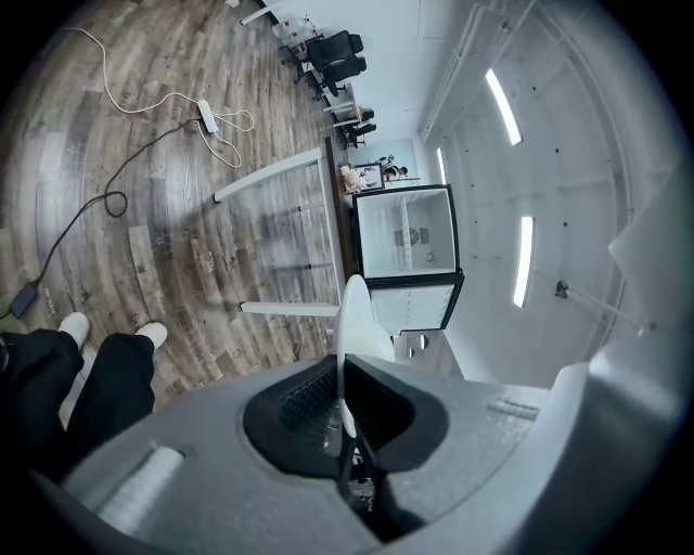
Identify the one closer to the camera: pixel (271, 193) or pixel (418, 273).
pixel (418, 273)
Tell me if pixel (363, 124) is farther away than pixel (336, 198). Write 1 for yes and 0 for no.
1
What's the z-distance of pixel (433, 155) from the camera?
423 cm
For this image, determine the depth of pixel (233, 194).
75 cm
Could you estimate how far pixel (429, 252) is from the camera?
87 cm
